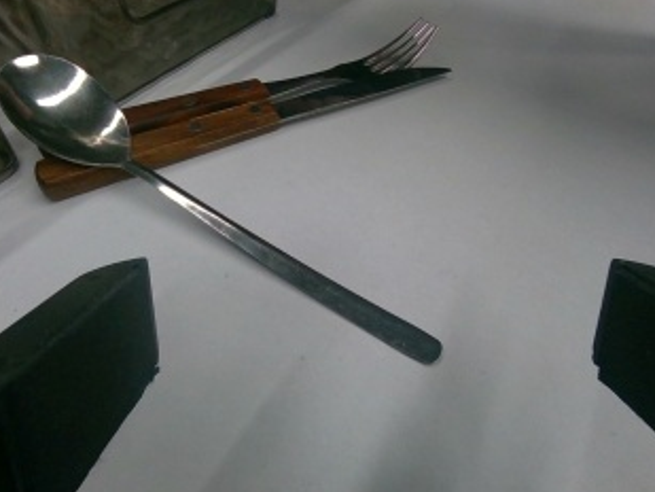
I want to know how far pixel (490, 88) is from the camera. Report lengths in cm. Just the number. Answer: 25.4
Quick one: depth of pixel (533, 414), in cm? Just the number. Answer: 13.7
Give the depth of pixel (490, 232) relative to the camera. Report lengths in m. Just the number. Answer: 0.184
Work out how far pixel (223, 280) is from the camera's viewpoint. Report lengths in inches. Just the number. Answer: 6.2
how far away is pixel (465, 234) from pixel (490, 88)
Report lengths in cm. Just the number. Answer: 11.6
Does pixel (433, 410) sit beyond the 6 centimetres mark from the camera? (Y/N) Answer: Y
